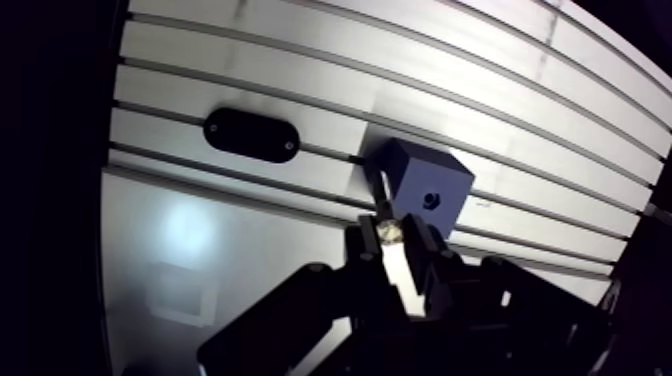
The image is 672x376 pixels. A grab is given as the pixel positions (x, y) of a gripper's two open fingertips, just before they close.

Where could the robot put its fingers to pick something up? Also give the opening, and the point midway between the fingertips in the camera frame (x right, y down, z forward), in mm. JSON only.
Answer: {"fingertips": [[229, 163], [276, 102]], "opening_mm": 86, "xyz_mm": [-73, -62, 398]}

